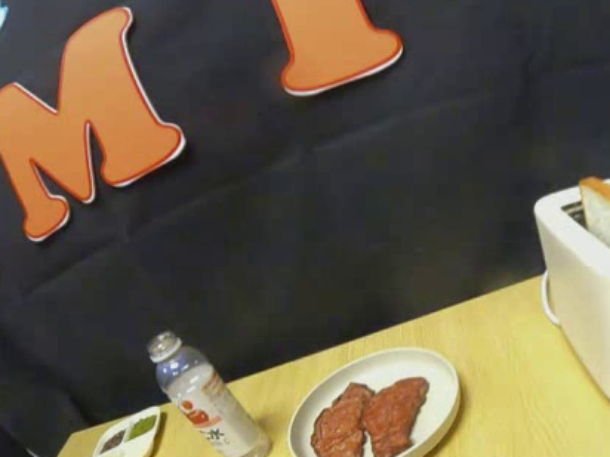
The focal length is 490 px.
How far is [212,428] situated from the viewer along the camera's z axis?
19.32 inches

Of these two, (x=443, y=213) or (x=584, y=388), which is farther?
(x=443, y=213)

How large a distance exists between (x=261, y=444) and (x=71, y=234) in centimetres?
51.9

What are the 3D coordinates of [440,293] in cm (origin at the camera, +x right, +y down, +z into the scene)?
(20.3, 11.1, 69.1)

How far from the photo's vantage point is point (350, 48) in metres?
0.612

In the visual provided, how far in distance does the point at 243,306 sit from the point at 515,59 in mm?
577

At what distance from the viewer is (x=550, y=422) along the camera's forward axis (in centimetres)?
35.6

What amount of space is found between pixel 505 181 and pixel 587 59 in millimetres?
238

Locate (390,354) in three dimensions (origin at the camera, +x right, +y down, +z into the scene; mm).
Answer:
(100, 172, 550)

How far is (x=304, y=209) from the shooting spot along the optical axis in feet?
2.265

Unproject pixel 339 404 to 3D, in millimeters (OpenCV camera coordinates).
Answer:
(32, 226, 514)

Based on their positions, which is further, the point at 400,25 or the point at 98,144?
the point at 98,144

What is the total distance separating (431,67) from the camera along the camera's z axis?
600 mm

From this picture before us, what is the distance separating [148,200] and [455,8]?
21.06 inches

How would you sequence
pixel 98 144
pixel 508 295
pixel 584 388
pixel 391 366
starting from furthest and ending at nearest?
1. pixel 98 144
2. pixel 508 295
3. pixel 391 366
4. pixel 584 388

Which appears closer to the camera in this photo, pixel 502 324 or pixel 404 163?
pixel 502 324

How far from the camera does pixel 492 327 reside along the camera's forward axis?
22.14 inches

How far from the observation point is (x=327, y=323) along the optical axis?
29.11 inches

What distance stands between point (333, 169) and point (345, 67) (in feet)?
0.533

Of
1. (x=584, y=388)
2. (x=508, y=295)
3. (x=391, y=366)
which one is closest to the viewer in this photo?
(x=584, y=388)

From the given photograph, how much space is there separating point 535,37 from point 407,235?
1.220ft

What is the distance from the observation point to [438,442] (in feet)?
1.319

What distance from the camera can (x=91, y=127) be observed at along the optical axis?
27.62 inches
